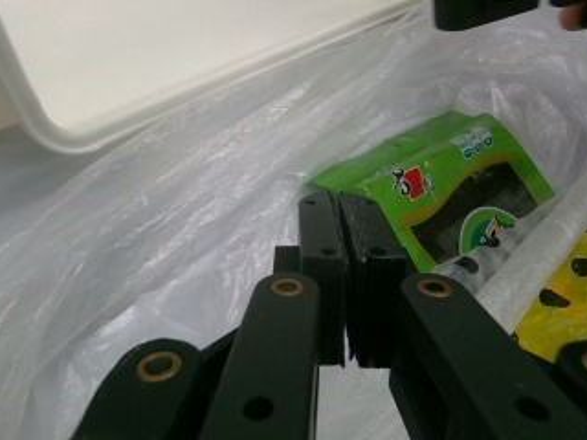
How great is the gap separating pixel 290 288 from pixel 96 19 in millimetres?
155

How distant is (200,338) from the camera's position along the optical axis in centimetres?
12.0

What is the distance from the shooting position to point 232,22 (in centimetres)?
19.3

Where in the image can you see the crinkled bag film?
[136, 239]

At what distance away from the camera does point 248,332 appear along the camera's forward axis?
0.061 metres

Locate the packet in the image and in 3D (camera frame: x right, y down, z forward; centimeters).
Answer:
(448,184), at (6.5, -1.5, 16.6)

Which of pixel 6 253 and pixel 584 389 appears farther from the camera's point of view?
pixel 6 253

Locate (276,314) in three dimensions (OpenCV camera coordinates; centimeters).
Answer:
(-0.3, 1.5, 6.5)

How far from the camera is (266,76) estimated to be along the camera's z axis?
17.7 cm

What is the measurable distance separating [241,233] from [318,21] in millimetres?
140

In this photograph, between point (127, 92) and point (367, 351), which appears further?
point (127, 92)

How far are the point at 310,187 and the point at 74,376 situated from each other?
10.4cm

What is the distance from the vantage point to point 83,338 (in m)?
0.120

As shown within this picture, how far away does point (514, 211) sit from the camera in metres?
0.180

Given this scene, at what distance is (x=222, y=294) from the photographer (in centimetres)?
13.3

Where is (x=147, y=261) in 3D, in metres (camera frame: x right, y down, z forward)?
(-0.049, 0.014, 0.133)

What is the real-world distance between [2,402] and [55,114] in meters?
0.094

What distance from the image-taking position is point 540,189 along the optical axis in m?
0.191

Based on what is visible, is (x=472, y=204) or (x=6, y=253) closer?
(x=6, y=253)
